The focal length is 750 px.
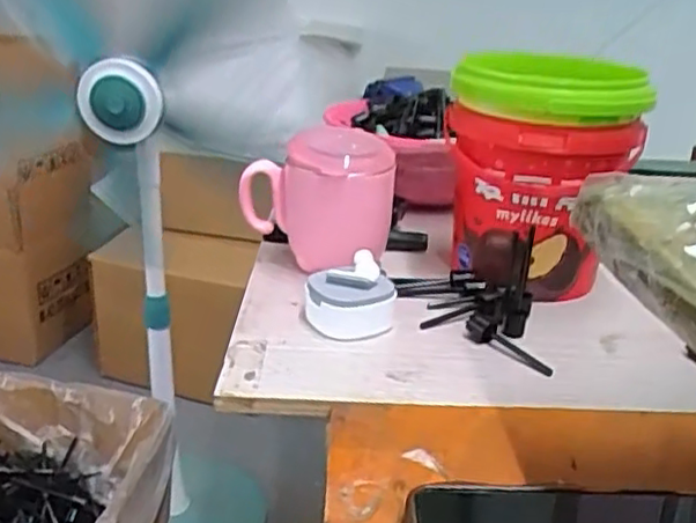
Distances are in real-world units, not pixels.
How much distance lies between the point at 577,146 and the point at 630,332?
0.426ft

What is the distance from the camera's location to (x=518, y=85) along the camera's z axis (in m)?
0.48

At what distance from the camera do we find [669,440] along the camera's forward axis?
37.6 cm

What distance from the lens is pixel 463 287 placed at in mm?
529

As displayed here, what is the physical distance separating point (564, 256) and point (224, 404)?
0.25m

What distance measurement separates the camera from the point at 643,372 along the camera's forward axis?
1.524 ft

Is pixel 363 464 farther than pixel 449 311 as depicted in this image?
No

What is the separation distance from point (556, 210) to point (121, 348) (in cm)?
137.5

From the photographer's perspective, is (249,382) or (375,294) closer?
(249,382)

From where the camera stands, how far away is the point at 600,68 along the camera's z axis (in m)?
0.49

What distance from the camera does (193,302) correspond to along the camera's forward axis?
5.190 ft

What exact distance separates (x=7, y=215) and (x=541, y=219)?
1481 millimetres

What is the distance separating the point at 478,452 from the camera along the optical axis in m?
0.37

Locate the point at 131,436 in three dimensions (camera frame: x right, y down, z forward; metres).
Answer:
(-0.244, 0.197, 0.845)

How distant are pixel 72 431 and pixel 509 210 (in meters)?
0.62

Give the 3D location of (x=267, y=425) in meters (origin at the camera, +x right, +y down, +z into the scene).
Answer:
(-0.164, 0.334, 1.530)

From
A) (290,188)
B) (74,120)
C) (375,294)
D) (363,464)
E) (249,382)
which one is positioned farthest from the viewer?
(74,120)

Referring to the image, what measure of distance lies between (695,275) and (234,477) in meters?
1.25

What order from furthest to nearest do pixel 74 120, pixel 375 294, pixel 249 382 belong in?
1. pixel 74 120
2. pixel 375 294
3. pixel 249 382

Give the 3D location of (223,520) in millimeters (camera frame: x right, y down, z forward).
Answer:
(-212, 440, 1278)

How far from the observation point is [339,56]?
156.4cm

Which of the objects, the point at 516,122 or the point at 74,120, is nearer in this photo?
the point at 516,122

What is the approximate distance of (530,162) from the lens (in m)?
0.48
